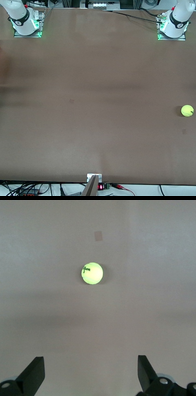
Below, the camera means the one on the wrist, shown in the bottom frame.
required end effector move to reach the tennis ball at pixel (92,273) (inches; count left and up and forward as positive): [1, 4, 13]
